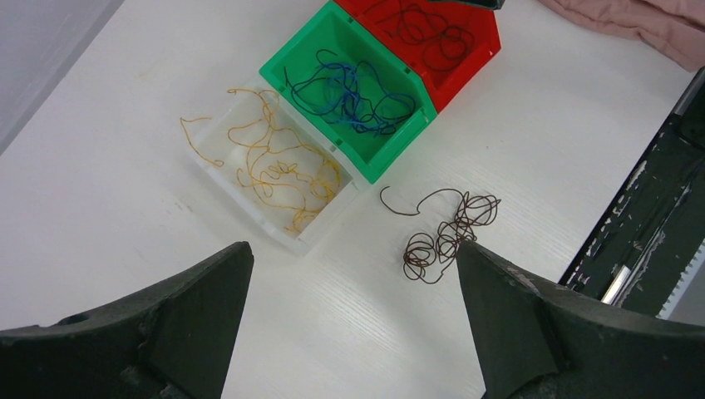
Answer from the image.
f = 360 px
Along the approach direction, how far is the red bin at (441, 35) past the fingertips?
approximately 39.7 centimeters
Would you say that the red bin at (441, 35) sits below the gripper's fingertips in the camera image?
no
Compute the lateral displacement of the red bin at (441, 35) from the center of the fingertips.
right: 11.7 centimeters
